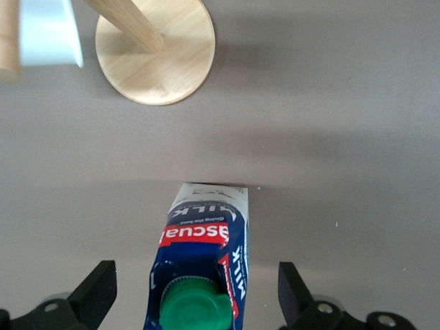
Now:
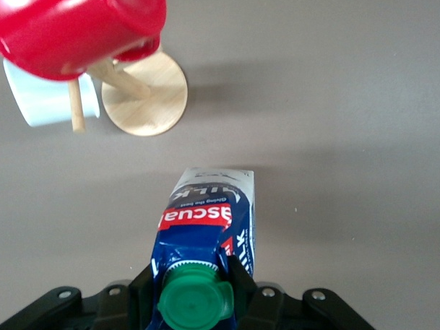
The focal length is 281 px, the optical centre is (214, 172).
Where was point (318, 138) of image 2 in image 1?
[382, 134]
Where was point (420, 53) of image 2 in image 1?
out of view
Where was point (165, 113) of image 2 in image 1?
[181, 76]
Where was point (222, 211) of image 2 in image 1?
moved
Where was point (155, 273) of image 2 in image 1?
on the gripper
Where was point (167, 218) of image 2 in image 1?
moved
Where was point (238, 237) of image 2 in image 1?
moved
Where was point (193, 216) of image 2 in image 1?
moved
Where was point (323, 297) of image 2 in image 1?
on the gripper
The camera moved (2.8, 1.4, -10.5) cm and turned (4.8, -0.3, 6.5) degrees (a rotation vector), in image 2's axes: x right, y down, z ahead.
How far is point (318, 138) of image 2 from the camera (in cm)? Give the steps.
Same point in image 1: (382, 134)
Lens distortion: small
With the camera's turn undone = (382, 134) rotated by (-4.8, 0.3, -6.5) degrees = (378, 139)
Disparity in x = 378 − 318 = 60 px
Pixels from centre = 378 − 214 = 164 px
Depth = (focal length × move right − pixels from centre × move ahead) / disparity = (281 × 2.8 − 164 × (-10.5)) / 60 = (786.8 − (-1722)) / 60 = 2508.8 / 60 = 41.8 cm
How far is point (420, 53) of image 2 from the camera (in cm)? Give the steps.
Same point in image 1: out of view, so can't triangulate
Estimated depth ≈ 39.0 cm
